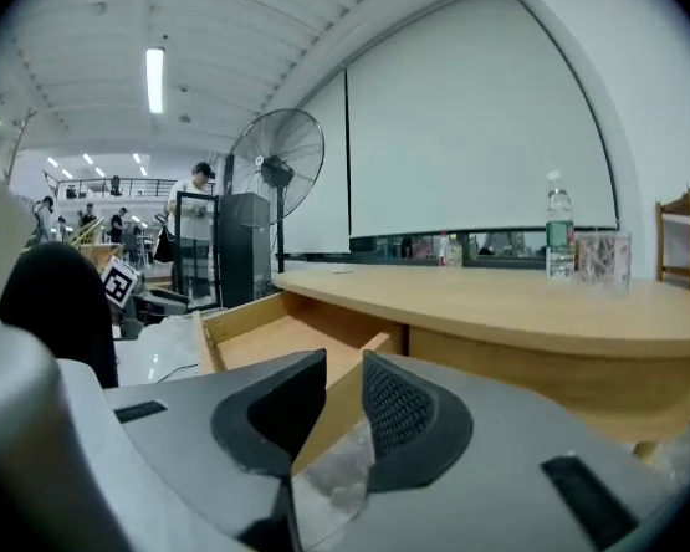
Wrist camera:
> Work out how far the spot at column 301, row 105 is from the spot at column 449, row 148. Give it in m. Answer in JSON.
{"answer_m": 2.24}
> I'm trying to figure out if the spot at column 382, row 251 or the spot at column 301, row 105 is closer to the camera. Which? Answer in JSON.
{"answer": "spot at column 382, row 251"}
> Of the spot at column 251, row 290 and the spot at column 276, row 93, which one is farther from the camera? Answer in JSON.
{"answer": "spot at column 276, row 93"}
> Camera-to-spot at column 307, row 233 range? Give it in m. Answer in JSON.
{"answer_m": 2.04}
